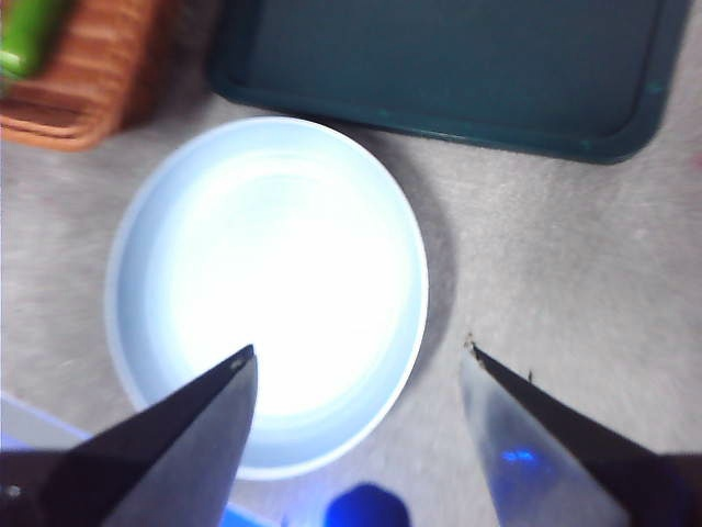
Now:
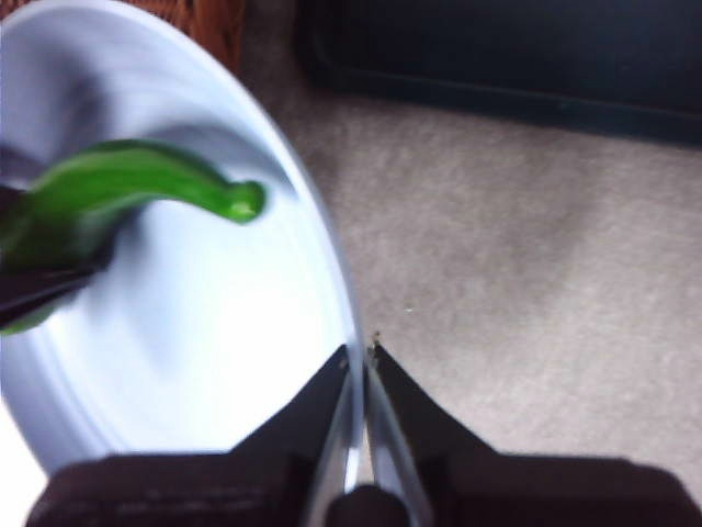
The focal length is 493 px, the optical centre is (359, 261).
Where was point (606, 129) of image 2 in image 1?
[408, 128]
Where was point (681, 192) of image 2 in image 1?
[454, 170]
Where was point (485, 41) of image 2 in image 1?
[335, 71]
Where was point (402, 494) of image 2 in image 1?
on the gripper
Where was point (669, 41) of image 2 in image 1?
[444, 75]
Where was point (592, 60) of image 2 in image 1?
[400, 86]
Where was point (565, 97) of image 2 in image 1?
[384, 108]
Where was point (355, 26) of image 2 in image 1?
[248, 57]
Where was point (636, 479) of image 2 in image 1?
on the gripper
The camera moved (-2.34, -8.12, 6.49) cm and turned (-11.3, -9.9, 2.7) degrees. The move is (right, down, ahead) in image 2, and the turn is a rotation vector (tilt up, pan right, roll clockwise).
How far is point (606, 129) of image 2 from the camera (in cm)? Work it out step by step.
In image 1: (408, 128)
Lens distortion: small
With the camera's turn undone = (408, 128) rotated by (11.3, 9.9, -2.7) degrees = (495, 5)
Shift in y = 5 - 129 = -124 px
Pixels from centre = 5 - 261 = -256 px
Depth = (focal length · move down - pixels from centre · move ahead) / shift = (493 · (-8.12) - (-256) · 6.49) / (-124) = (-4003.16 - (-1661.44)) / (-124) = -2341.72 / (-124) = 18.9 cm
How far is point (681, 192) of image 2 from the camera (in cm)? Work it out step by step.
In image 1: (454, 170)
Lens distortion: small
With the camera's turn undone = (454, 170) rotated by (11.3, 9.9, -2.7) degrees = (548, 49)
Shift in y = 49 - 192 = -143 px
Pixels from centre = 49 - 261 = -212 px
Depth = (focal length · move down - pixels from centre · move ahead) / shift = (493 · (-8.12) - (-212) · 6.49) / (-143) = (-4003.16 - (-1375.88)) / (-143) = -2627.28 / (-143) = 18.4 cm
